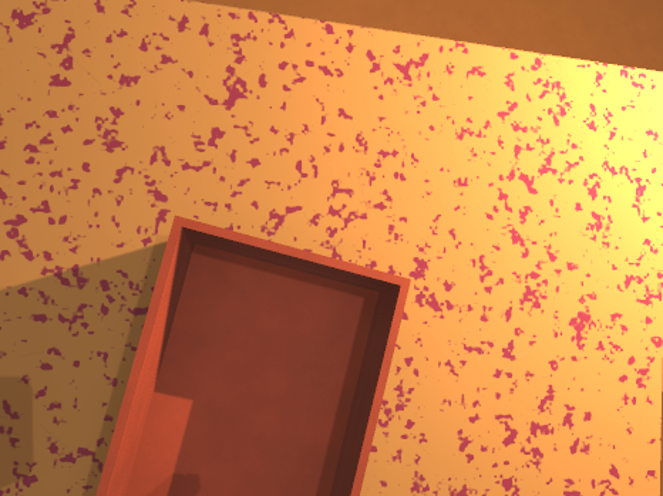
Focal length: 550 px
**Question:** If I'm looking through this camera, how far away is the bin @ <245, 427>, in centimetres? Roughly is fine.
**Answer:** 40 centimetres

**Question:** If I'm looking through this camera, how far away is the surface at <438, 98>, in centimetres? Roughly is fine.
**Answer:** 46 centimetres

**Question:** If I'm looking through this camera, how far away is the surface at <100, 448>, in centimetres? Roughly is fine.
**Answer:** 38 centimetres

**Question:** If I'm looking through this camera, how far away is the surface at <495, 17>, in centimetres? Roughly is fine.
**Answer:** 152 centimetres

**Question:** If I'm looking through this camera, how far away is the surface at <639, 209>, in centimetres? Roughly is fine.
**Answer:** 47 centimetres

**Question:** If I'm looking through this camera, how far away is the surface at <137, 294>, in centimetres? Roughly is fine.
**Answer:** 40 centimetres

